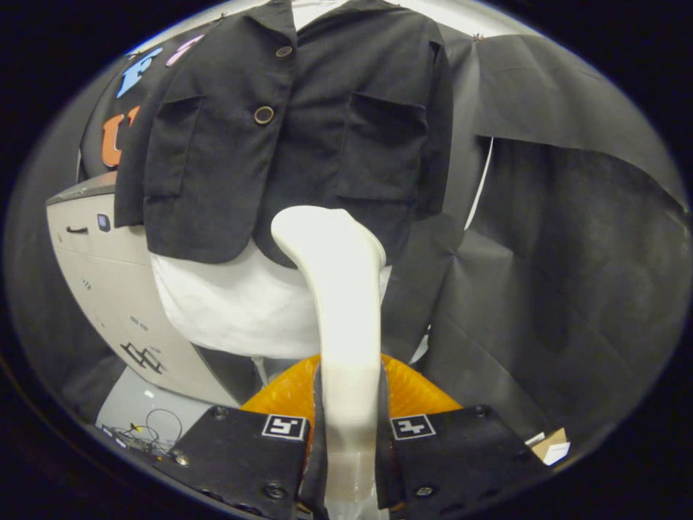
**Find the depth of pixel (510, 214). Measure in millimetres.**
597mm

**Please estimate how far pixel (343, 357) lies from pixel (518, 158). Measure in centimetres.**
81.3cm

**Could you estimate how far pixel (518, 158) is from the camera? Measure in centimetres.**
51.7cm

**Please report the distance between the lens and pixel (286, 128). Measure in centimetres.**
20.9cm

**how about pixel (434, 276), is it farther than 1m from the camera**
No

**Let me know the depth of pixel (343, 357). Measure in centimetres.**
10.0cm

